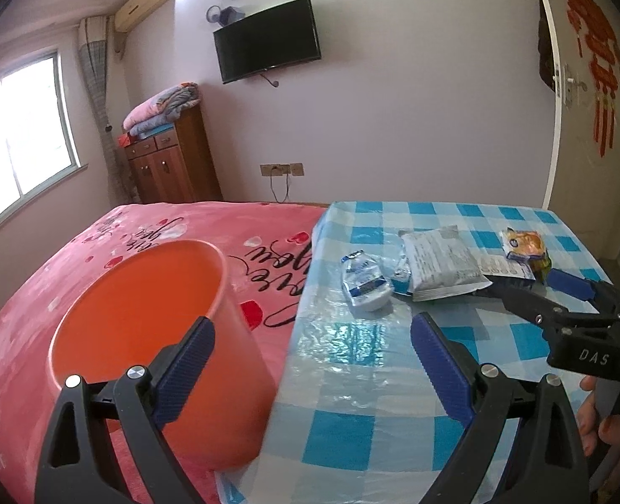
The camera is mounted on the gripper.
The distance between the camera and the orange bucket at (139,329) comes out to 26.4 centimeters.
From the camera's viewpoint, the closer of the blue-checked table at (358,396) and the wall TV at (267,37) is the blue-checked table.
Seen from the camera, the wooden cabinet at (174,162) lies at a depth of 171.8 centimeters.
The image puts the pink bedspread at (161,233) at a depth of 82.8 centimeters.
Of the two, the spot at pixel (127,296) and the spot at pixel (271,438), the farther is the spot at pixel (127,296).
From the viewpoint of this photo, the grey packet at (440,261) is 27.8 centimeters away.
